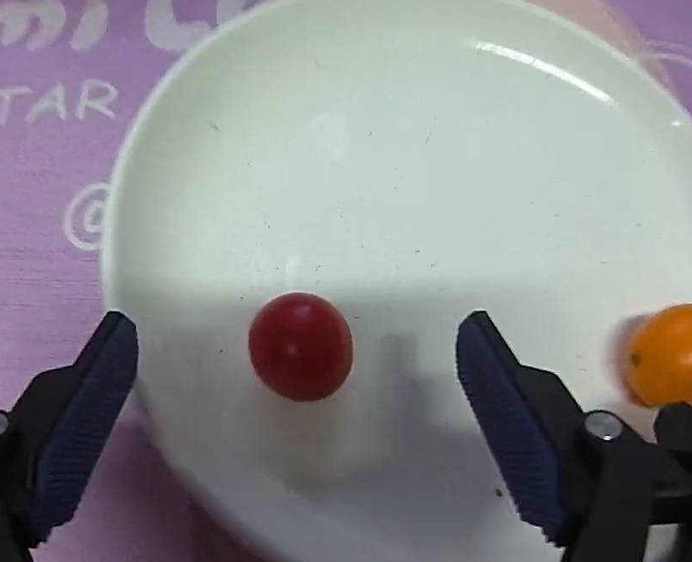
[request] Which one's nearer, the surface at (371,490) or the white plate at (431,103)?
[reply] surface at (371,490)
[request] Which one's nearer, the red tomato at (300,347) or the surface at (98,205)?
[reply] red tomato at (300,347)
[request] Which one's nearer, the surface at (42,502) or the surface at (370,532)?
[reply] surface at (42,502)
